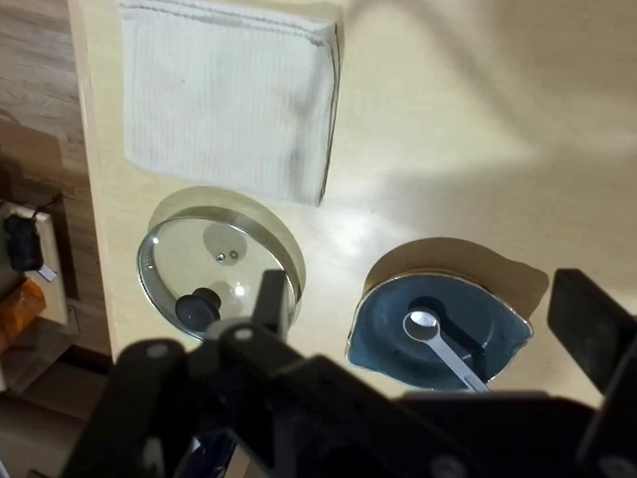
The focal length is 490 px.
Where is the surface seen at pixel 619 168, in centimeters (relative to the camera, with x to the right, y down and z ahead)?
(27.4, -6.4, 43.6)

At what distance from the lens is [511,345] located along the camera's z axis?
538mm

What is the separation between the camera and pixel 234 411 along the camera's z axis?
117 mm

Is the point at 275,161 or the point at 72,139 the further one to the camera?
the point at 72,139

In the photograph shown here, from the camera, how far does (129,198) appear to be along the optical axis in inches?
23.73

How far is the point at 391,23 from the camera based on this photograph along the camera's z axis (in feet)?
1.381

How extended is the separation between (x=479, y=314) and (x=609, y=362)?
43.9 centimetres

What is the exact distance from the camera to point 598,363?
0.131 meters

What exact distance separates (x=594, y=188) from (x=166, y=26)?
429mm

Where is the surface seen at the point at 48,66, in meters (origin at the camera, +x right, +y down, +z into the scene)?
(-0.814, -0.521, 1.498)

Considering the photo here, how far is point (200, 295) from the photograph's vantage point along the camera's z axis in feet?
1.824

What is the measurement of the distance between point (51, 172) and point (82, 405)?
0.918 metres

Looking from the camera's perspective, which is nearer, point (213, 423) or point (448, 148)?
point (213, 423)

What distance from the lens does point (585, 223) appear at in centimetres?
47.1

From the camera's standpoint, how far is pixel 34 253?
1.692m

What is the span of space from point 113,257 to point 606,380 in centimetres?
64.4

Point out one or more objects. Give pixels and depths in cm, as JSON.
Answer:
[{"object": "spoon", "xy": [448, 356], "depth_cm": 56.4}]

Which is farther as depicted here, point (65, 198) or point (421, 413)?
point (65, 198)
